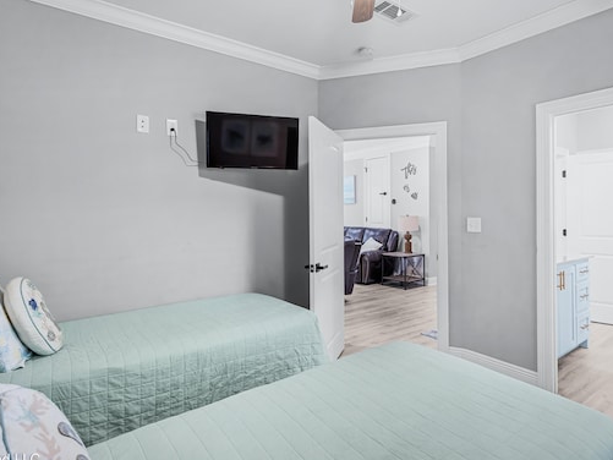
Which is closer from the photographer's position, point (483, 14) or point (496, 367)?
point (483, 14)

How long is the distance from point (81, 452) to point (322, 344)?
64.6 inches

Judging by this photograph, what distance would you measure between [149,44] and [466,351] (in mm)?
3354

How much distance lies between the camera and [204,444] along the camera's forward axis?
117 cm

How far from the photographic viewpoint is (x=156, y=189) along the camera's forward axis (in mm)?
2808

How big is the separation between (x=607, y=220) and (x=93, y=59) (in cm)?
505

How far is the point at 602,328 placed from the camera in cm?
407

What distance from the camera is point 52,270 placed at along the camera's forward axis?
8.05 ft

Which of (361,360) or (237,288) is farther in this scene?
(237,288)

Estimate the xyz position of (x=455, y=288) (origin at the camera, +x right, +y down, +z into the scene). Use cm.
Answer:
(125, 48, 324)

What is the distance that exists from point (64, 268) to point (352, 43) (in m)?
2.56

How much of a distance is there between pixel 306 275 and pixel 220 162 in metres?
1.33

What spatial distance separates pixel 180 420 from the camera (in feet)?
4.32

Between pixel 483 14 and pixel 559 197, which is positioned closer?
pixel 483 14

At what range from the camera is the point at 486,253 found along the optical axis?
3.04m

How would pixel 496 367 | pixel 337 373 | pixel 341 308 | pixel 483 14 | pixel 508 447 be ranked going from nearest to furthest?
pixel 508 447 < pixel 337 373 < pixel 483 14 < pixel 496 367 < pixel 341 308

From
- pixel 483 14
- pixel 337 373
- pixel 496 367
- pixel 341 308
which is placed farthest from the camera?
pixel 341 308

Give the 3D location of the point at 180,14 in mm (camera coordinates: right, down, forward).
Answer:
(-840, -1448, 2647)

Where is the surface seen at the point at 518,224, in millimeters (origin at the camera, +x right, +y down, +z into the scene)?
(1567, -41, 2838)

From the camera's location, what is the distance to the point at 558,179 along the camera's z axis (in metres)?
3.98

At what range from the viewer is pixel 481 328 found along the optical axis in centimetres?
311

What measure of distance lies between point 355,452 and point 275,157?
2.45 meters

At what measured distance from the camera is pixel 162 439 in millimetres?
1203
